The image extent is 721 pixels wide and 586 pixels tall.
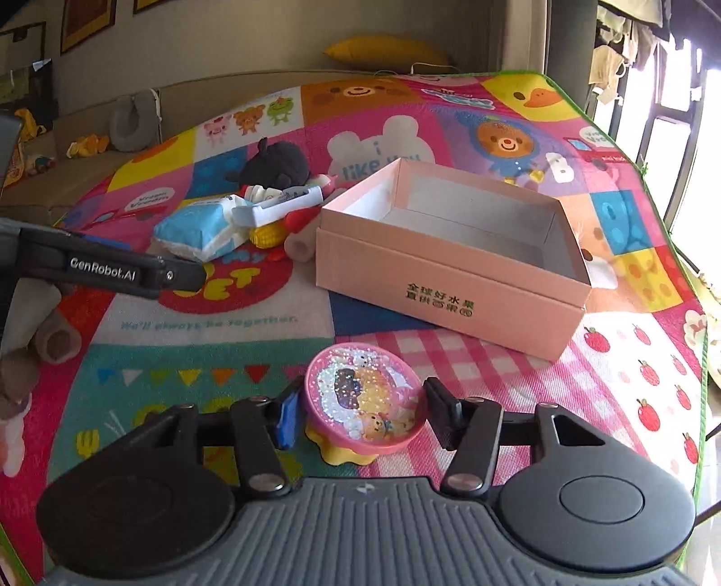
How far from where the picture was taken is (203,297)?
0.827 feet

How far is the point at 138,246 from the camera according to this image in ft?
1.03

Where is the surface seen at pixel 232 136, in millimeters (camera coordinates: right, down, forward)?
(-218, -276, 475)

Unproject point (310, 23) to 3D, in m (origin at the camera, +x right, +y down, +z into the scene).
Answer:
(-0.221, -1.127, 0.986)

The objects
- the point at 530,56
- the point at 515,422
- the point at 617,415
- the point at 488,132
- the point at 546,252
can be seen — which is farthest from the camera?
the point at 530,56

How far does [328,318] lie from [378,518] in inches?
7.91

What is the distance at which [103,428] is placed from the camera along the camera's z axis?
0.481 ft

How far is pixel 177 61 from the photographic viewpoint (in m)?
1.10

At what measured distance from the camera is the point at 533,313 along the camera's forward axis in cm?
20.6

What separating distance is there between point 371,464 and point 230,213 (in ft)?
0.80

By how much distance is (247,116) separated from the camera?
0.48 metres

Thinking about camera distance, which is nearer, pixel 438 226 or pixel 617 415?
pixel 617 415

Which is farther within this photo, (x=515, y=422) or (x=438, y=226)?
(x=438, y=226)

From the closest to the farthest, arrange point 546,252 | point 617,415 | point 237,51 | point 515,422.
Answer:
point 515,422
point 617,415
point 546,252
point 237,51

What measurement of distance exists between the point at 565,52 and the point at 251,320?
1101mm

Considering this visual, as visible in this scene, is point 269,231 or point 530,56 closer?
point 269,231

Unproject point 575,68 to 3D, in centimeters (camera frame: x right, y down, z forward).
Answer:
(63.5, -71.2, 67.5)

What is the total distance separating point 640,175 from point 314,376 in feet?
1.98

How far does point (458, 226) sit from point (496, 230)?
46 mm

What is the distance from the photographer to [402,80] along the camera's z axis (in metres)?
0.56

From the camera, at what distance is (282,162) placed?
0.34 metres

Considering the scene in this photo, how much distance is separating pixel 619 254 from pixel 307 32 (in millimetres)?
1340

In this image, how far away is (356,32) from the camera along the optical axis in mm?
992
